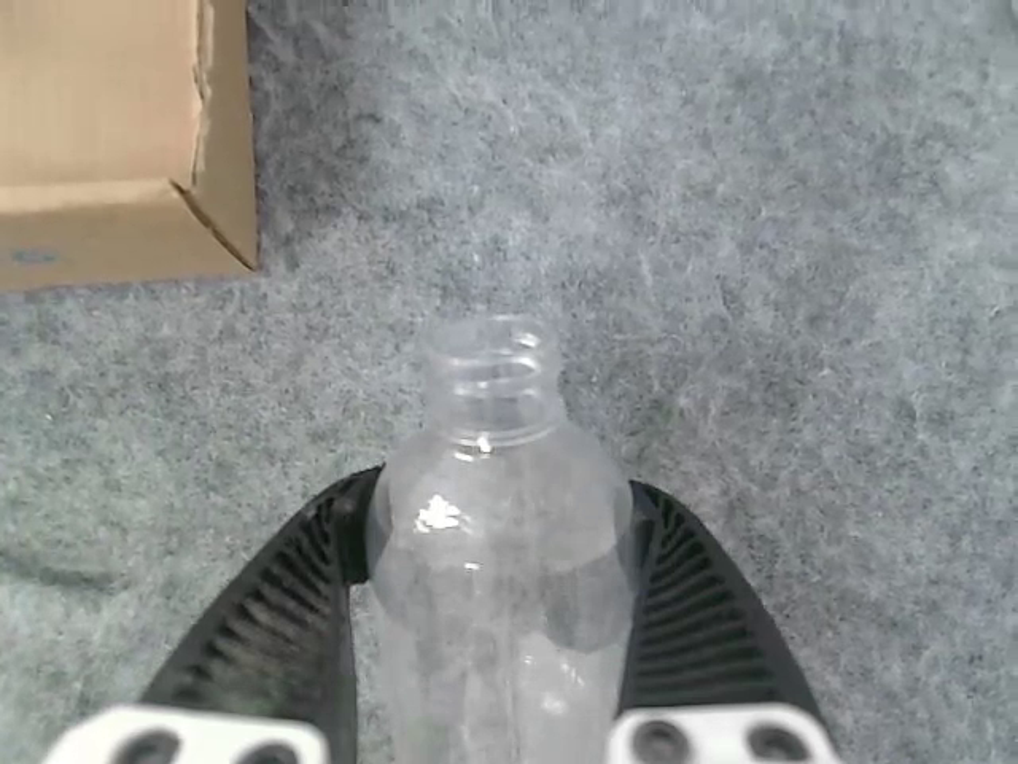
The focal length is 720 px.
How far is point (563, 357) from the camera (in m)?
0.196
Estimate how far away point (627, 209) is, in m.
0.204
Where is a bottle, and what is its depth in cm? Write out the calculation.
Pixel: (503, 556)
Endpoints: (368, 540), (632, 540)
Size in the image = 632 - 368 = 264 px
Actual size ≈ 4.6 cm
Distance = focal length * actual size / size in the image = 720 * 4.6 / 264 = 12.5 cm
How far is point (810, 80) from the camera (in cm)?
21.7
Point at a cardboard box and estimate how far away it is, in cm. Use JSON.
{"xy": [129, 163], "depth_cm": 18.9}
